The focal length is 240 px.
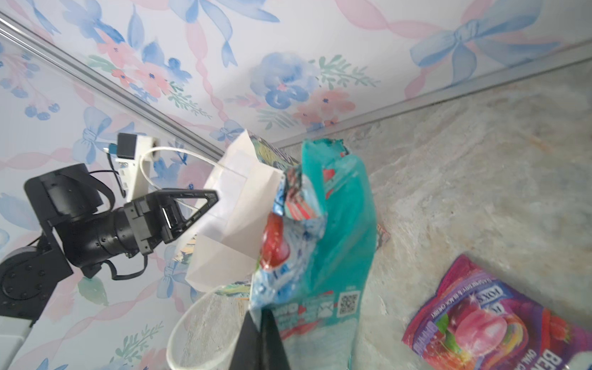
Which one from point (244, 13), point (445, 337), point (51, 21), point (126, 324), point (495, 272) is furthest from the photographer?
point (126, 324)

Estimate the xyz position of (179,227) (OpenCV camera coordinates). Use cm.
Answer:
(-15.9, 5.4, 30.4)

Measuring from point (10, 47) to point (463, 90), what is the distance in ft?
3.005

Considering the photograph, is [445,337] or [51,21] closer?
[445,337]

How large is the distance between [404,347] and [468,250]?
15.0 centimetres

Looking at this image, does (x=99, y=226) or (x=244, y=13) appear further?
(x=244, y=13)

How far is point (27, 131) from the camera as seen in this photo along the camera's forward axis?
45.2 cm

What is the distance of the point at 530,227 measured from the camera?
33.4cm

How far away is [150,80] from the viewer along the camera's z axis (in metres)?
0.559

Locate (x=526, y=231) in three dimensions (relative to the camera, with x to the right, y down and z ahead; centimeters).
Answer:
(27.2, 5.3, 33.4)

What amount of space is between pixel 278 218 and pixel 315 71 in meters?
0.463

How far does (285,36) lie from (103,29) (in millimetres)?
380

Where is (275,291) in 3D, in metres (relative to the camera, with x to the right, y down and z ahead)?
(-0.007, 0.031, 0.073)

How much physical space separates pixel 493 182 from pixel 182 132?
0.737 m

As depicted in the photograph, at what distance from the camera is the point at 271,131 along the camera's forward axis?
676 millimetres

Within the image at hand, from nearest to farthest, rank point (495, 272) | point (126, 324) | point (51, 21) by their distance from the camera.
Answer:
point (495, 272), point (51, 21), point (126, 324)

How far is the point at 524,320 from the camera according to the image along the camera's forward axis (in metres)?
0.285

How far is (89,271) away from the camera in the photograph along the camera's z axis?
29.2 centimetres

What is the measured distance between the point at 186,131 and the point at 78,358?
60.9cm

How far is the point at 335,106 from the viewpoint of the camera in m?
0.556

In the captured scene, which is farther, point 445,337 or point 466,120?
point 466,120

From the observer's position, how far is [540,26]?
0.377 meters

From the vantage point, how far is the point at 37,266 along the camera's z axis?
22.7 cm
